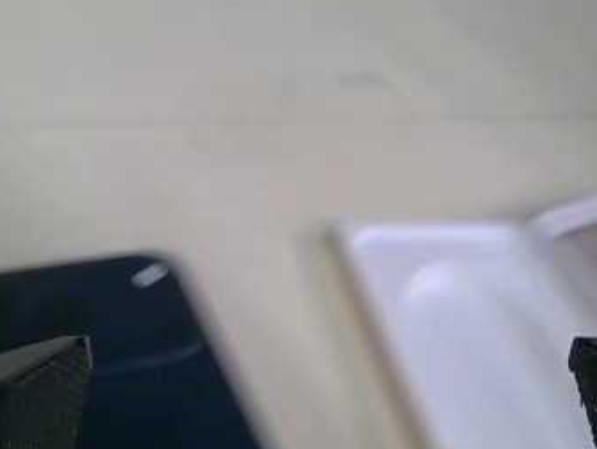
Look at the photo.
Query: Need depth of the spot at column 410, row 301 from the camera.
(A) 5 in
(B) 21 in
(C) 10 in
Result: (C)
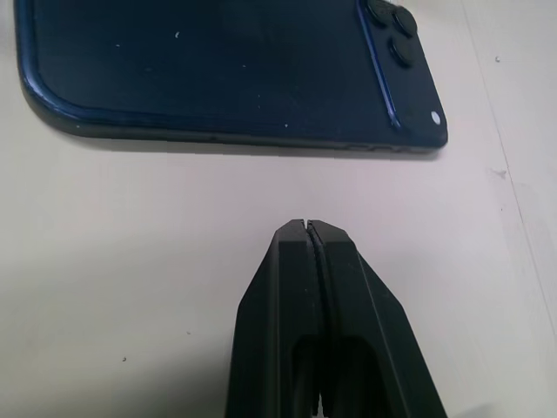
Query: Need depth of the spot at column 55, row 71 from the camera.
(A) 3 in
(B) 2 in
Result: (A)
